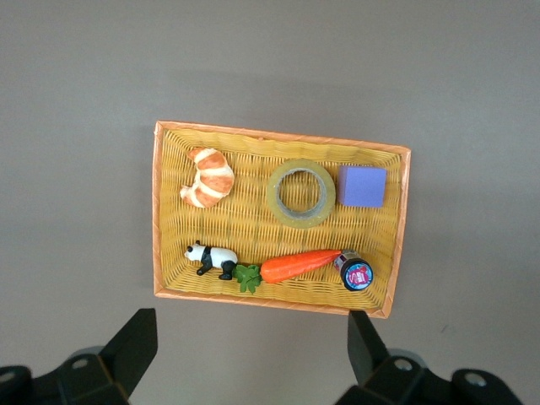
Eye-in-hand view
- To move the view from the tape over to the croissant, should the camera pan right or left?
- Left.
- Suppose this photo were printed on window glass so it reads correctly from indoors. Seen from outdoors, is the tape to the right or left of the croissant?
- Left.
